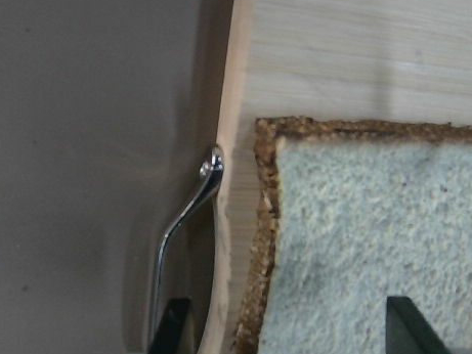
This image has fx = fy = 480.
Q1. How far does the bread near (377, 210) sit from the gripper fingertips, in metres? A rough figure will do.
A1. 0.05

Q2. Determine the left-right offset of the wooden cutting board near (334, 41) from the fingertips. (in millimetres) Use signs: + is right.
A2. +14

